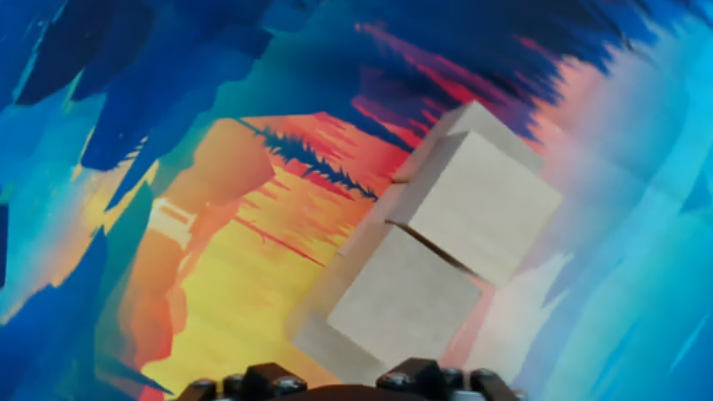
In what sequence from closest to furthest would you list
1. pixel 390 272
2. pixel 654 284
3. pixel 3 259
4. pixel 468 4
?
pixel 390 272 < pixel 3 259 < pixel 468 4 < pixel 654 284

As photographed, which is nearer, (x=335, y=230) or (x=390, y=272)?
(x=390, y=272)

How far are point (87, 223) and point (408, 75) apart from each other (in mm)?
234

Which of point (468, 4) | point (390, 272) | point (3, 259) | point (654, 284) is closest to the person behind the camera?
point (390, 272)

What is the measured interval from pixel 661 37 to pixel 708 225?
14.5 centimetres

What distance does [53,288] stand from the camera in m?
0.39

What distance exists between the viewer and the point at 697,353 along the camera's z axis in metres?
0.48

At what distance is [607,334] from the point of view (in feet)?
1.52

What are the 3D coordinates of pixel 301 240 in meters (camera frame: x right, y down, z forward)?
(-0.037, 0.027, 0.420)

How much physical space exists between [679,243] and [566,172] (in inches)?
4.15

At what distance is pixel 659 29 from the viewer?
1.535 feet

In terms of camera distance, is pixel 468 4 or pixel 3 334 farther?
pixel 468 4

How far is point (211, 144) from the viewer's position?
0.41 metres

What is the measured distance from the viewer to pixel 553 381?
455 mm

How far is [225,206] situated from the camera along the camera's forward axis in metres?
0.41

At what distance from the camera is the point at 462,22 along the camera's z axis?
439 millimetres

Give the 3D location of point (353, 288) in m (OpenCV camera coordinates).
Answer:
(-0.001, 0.044, 0.306)

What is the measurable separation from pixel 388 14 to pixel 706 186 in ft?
0.90

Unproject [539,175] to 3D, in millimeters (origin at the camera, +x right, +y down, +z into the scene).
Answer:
(132, -18, 450)

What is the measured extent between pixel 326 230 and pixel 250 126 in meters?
0.09

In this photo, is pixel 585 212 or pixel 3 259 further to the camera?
pixel 585 212

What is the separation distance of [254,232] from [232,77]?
10.3cm

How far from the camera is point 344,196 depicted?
16.76 inches
